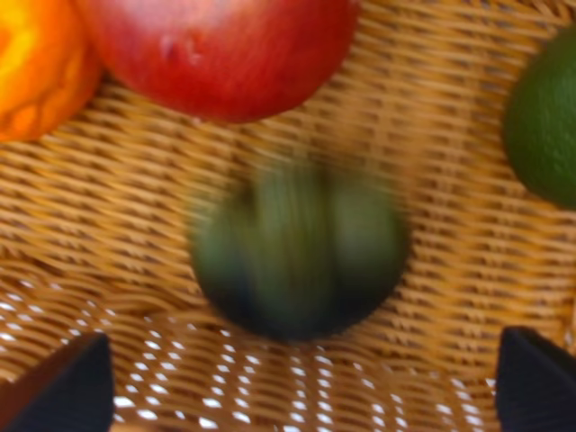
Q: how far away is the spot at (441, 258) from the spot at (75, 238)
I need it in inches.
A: It's about 5.7 in.
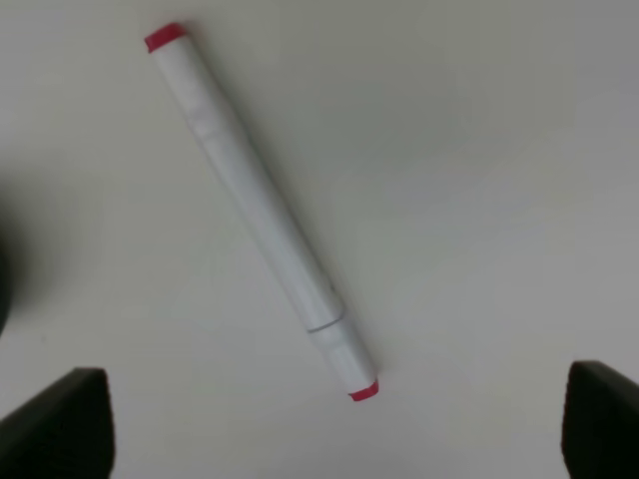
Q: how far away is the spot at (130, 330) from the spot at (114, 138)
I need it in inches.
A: It's about 3.2 in.
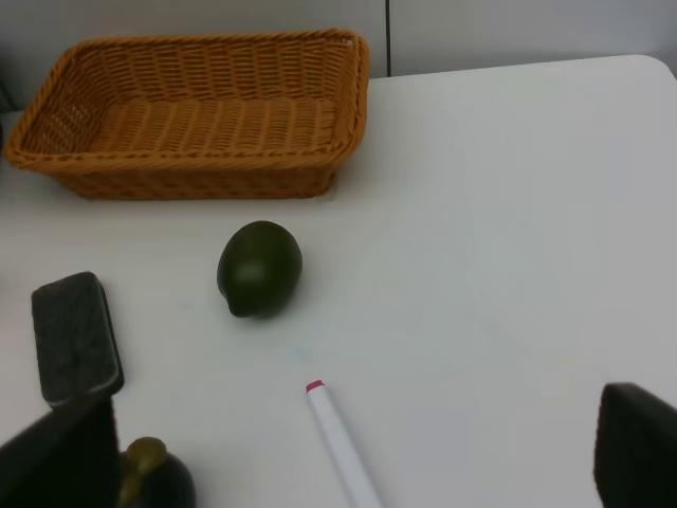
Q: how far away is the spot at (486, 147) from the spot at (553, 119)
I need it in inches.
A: It's about 3.1 in.
